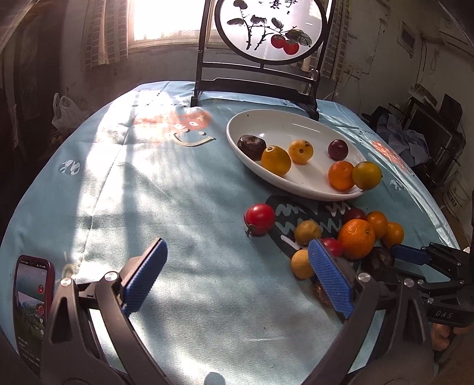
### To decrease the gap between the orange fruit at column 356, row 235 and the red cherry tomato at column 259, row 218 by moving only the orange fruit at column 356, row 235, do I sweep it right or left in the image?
left

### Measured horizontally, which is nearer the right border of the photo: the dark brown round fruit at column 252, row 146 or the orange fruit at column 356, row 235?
the orange fruit

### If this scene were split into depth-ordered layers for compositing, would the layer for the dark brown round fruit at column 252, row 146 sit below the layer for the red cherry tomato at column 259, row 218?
yes

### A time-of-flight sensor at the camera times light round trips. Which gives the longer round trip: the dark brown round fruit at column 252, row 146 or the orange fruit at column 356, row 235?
the dark brown round fruit

